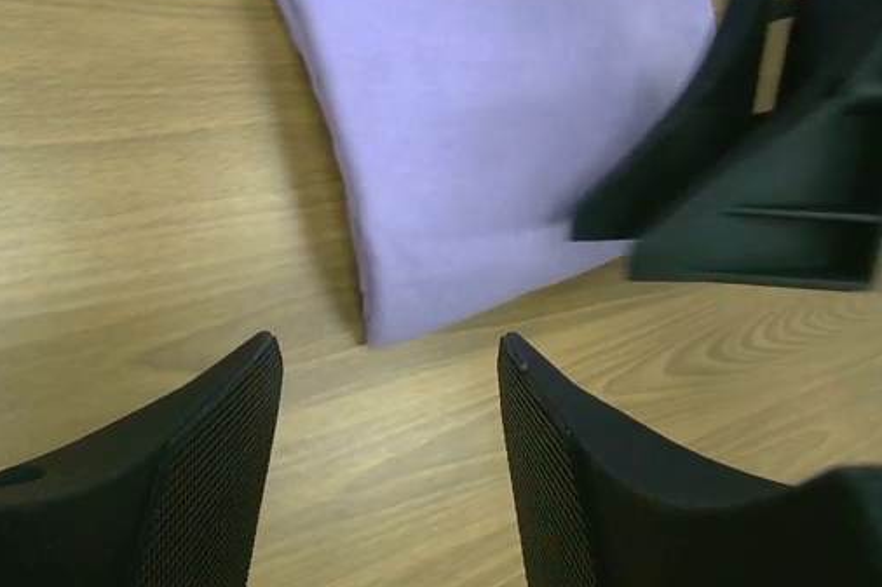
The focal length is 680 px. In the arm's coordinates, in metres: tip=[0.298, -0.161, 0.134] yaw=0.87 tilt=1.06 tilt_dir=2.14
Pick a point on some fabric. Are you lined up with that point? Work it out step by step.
Fabric: at (497, 4)
Going straight down, the gripper lands at: (243, 335)
Offset right in the picture ≈ 0.097 m
Offset up in the picture ≈ 0.139 m
Picture right, in the arm's axes = (cos(yaw), sin(yaw)) = (cos(0.87), sin(0.87)) = (0.645, 0.764)
Picture up, in the arm's axes = (-sin(yaw), cos(yaw)) = (-0.764, 0.645)
Move = offset right * picture right + offset up * picture up = 0.097 * (0.645, 0.764) + 0.139 * (-0.764, 0.645) = (-0.044, 0.164) m
New position = tip + move = (0.298, -0.161) + (-0.044, 0.164) = (0.254, 0.003) m
Distance to move = sqrt((-0.044)^2 + 0.164^2) = 0.170 m
Lined up (within 0.02 m)? 0.170 >= 0.02, so no
